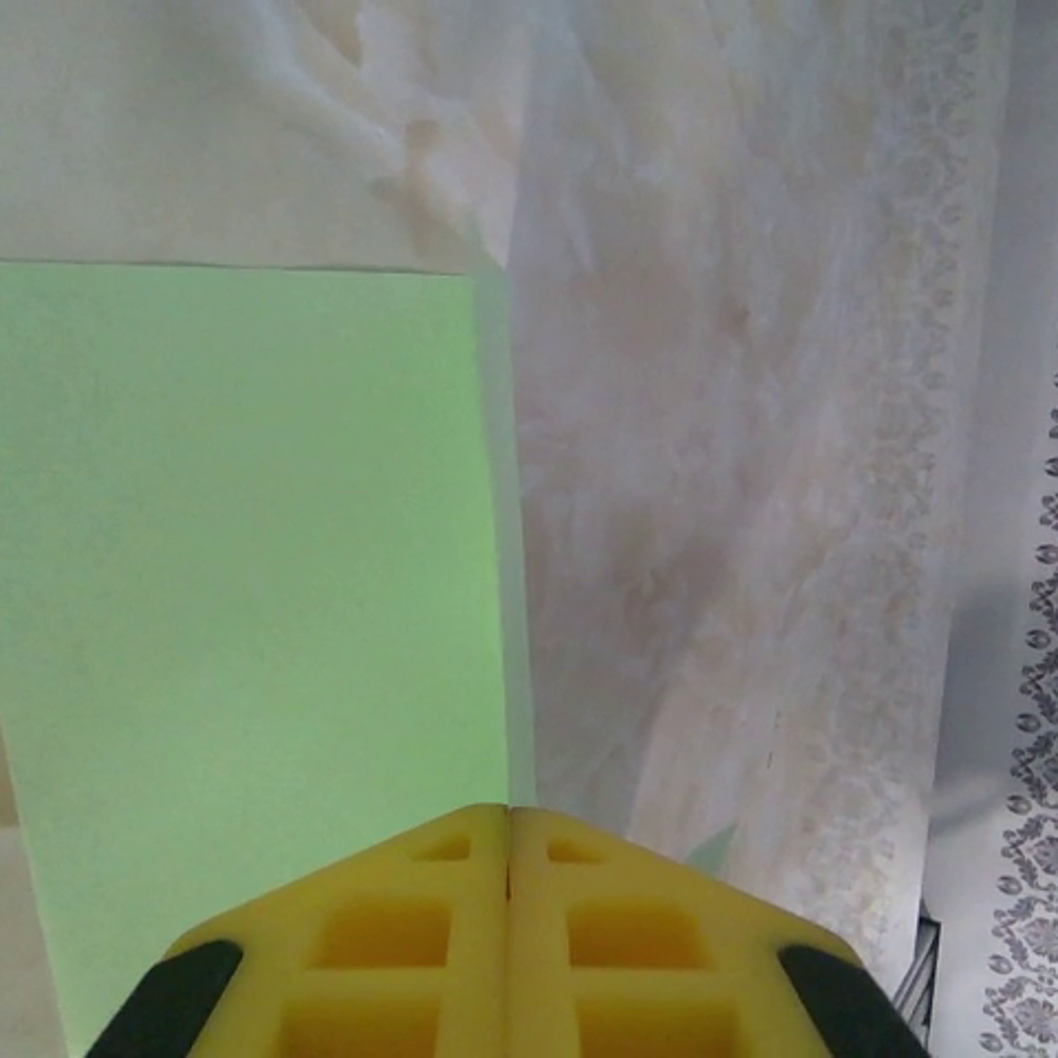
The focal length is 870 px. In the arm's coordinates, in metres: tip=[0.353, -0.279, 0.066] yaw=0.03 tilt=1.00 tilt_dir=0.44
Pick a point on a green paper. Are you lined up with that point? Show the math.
Green paper: pixel (239, 479)
Going straight down, the gripper lands at: (222, 753)
Offset right in the image: about 0.003 m
Offset up in the image: about 0.039 m
Image right, in the arm's axes = (cos(yaw), sin(yaw)) = (cos(0.03), sin(0.03)) = (1.000, 0.030)
Image up, in the arm's axes = (-sin(yaw), cos(yaw)) = (-0.030, 1.000)
Move = offset right * image right + offset up * image up = 0.003 * (1.000, 0.030) + 0.039 * (-0.030, 1.000) = (0.002, 0.039) m
Target = tip + move = (0.353, -0.279) + (0.002, 0.039) = (0.355, -0.240) m
Length of the move = sqrt(0.002^2 + 0.039^2) = 0.039 m
Lined up (within 0.02 m)? 0.039 >= 0.02, so no
